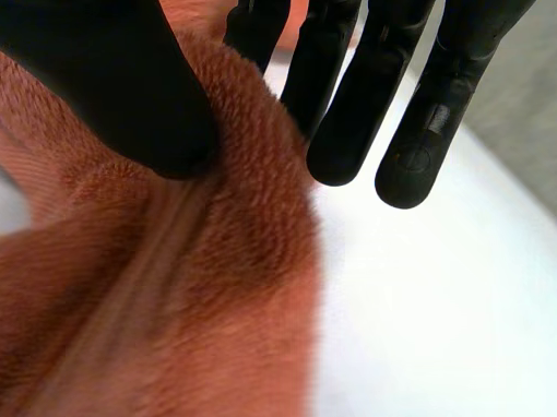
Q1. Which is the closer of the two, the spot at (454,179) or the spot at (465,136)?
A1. Of the spot at (454,179) and the spot at (465,136), the lower depth value goes to the spot at (454,179).

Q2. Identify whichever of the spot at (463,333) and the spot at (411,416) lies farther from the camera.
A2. Of the spot at (463,333) and the spot at (411,416), the one with the larger depth is the spot at (463,333).

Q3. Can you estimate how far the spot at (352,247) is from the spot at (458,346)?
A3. The segment joining the spot at (458,346) and the spot at (352,247) has a length of 7.9 centimetres.

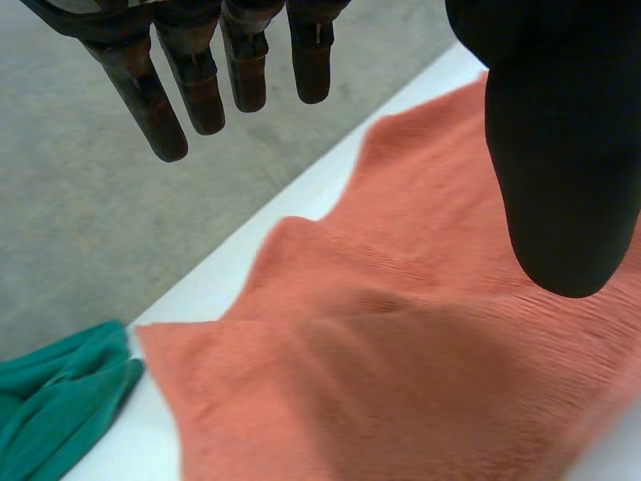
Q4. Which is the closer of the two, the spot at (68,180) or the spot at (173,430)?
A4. Of the spot at (68,180) and the spot at (173,430), the lower depth value goes to the spot at (173,430).

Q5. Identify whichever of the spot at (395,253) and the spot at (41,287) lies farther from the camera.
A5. Of the spot at (395,253) and the spot at (41,287), the one with the larger depth is the spot at (41,287).

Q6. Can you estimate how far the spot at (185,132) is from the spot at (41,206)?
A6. The segment joining the spot at (41,206) and the spot at (185,132) has a length of 24.3 centimetres.

